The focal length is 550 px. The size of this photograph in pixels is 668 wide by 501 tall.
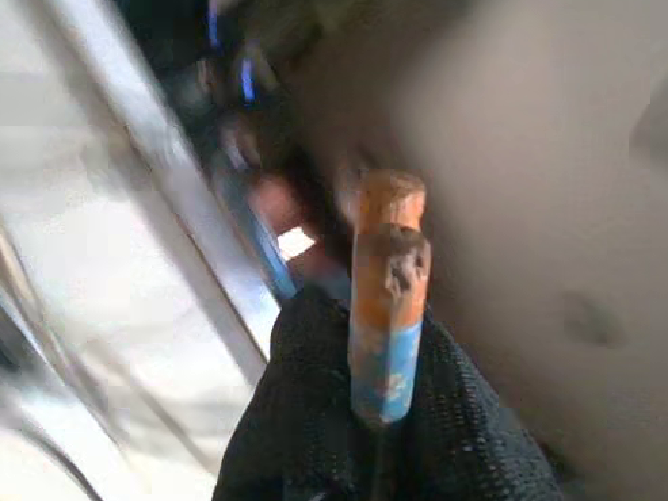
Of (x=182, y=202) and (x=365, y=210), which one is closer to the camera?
(x=365, y=210)

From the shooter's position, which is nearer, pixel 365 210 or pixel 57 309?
pixel 365 210

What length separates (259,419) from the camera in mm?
64

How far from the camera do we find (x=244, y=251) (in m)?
0.501

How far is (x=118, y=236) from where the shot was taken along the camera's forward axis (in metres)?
0.491

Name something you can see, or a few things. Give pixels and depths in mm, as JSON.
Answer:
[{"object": "thin wooden stick", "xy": [388, 291], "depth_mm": 60}]

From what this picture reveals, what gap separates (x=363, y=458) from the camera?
0.066 meters

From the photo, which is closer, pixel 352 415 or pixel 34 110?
pixel 352 415

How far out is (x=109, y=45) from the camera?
0.463 meters

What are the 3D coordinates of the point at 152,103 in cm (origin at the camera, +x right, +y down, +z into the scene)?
(-15.7, -12.6, 47.4)

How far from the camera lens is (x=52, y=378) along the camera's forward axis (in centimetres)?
47.1

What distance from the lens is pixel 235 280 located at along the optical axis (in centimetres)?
50.3

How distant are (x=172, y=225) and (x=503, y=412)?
0.476 meters

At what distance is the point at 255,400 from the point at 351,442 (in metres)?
0.013

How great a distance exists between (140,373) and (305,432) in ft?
1.589

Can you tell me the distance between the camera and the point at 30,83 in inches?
18.25

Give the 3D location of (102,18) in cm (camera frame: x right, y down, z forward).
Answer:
(-19.4, -19.4, 46.2)

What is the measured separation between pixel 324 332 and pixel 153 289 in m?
0.460
